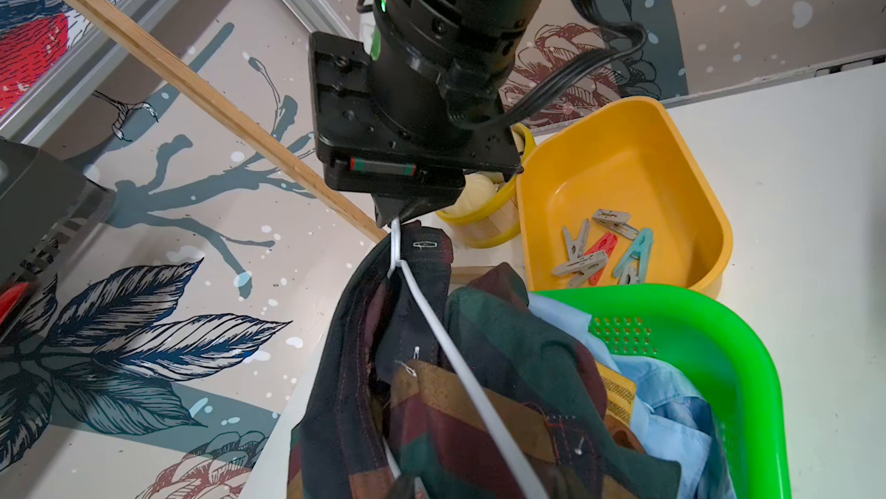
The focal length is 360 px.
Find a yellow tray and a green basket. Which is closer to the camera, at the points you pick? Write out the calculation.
Yellow tray: pixel (630, 161), depth ≈ 42.2 cm
Green basket: pixel (740, 359), depth ≈ 19.6 cm
Compare the depths: 19.6 < 42.2
Answer: green basket
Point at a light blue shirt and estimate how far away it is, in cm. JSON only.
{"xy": [668, 426], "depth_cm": 23.6}
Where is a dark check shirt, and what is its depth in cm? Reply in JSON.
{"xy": [351, 402], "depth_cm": 18.7}
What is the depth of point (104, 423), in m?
0.481
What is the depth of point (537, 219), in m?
0.421
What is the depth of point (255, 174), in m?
0.600
